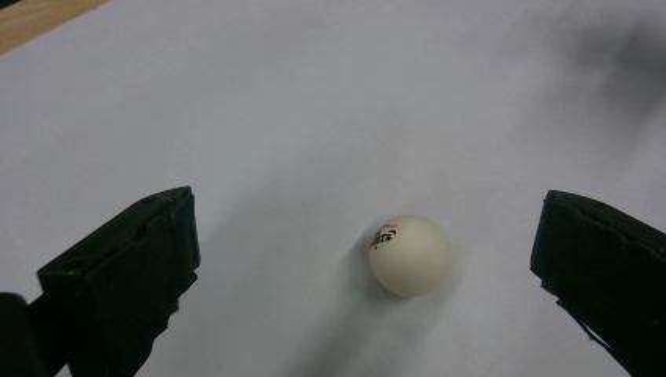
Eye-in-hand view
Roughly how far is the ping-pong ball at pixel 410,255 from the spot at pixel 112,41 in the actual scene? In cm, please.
About 28 cm
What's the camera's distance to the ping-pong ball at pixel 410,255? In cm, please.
About 15 cm
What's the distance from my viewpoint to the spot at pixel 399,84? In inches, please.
About 10 in
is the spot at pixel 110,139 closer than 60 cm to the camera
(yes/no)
Yes
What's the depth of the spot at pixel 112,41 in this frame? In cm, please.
About 27 cm
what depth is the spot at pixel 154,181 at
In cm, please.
About 21 cm
